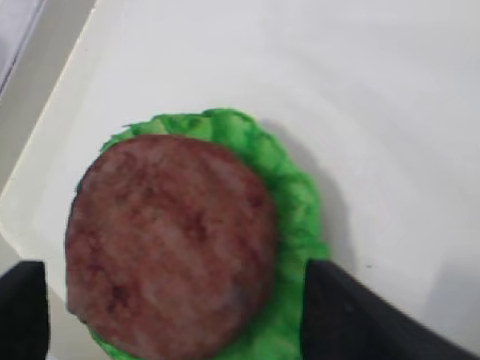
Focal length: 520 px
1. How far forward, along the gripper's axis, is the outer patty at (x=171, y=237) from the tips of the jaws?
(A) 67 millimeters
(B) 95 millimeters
(A) 67 millimeters
